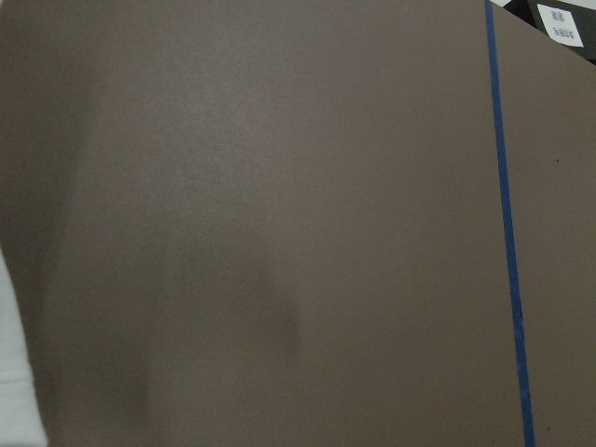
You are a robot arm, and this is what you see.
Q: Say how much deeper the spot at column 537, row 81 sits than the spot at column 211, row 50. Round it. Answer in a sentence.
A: Compared with the spot at column 211, row 50, the spot at column 537, row 81 is farther from the lens by 16 centimetres.
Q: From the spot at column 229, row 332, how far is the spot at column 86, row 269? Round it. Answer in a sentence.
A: The vector from the spot at column 229, row 332 to the spot at column 86, row 269 has a length of 7 centimetres.
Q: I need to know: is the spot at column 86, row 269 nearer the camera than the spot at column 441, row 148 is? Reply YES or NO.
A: YES
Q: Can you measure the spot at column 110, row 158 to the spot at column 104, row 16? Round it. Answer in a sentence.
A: The distance separating the spot at column 110, row 158 and the spot at column 104, row 16 is roughly 7 centimetres.
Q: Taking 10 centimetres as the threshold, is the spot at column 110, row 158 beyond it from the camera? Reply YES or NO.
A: YES
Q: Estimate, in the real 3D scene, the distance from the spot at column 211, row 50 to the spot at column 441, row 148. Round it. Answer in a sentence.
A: The estimated distance from the spot at column 441, row 148 to the spot at column 211, row 50 is 17 centimetres.
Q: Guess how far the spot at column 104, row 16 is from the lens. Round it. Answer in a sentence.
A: The distance from the camera to the spot at column 104, row 16 comes out to 20 centimetres.
